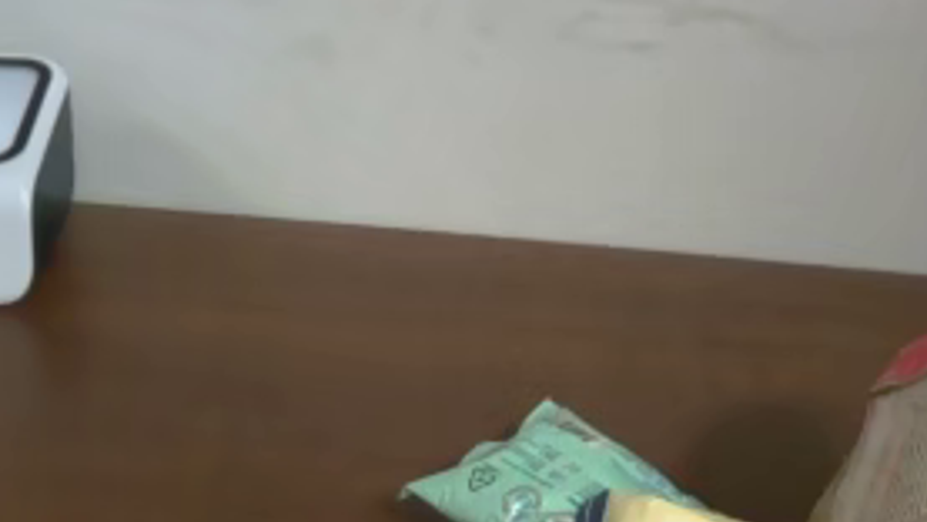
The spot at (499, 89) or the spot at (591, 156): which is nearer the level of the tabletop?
The spot at (591, 156).
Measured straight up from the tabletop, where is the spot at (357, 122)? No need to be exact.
Approximately 62 mm.
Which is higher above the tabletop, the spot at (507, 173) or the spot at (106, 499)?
The spot at (507, 173).
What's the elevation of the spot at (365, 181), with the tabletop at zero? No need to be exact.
Approximately 28 mm.
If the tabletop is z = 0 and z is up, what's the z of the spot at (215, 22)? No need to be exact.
Approximately 112 mm.
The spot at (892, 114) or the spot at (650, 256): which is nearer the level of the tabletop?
The spot at (650, 256).
